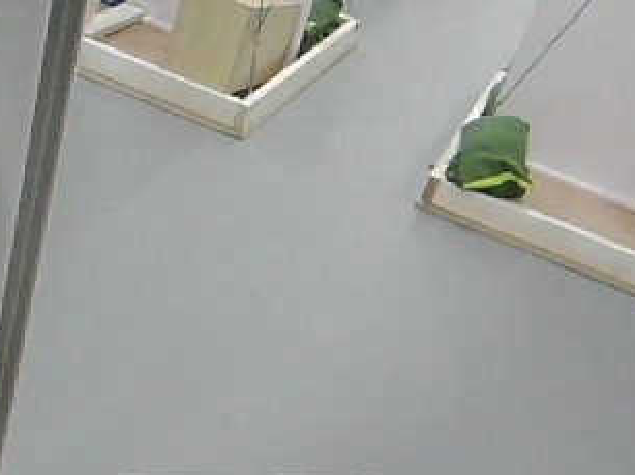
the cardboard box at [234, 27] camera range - 269.0cm.
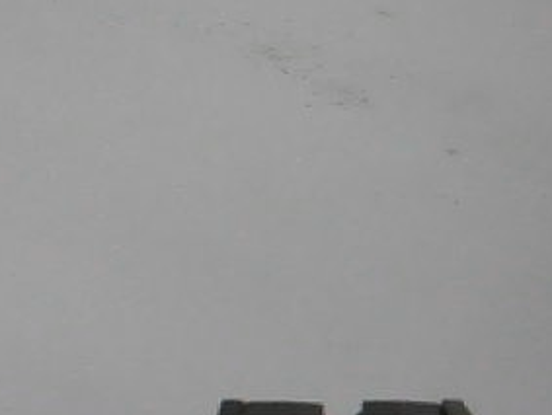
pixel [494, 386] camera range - 141.2cm.
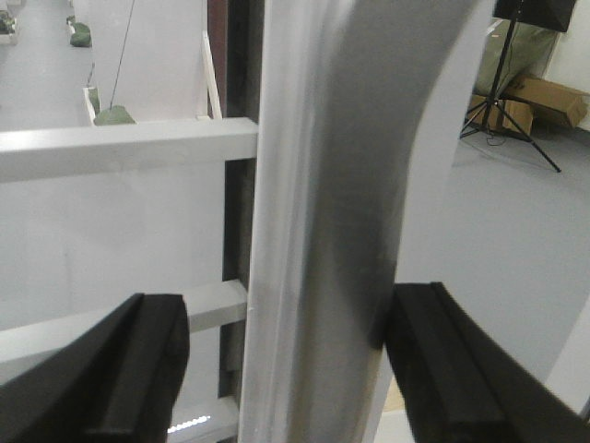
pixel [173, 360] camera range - 10.0cm.
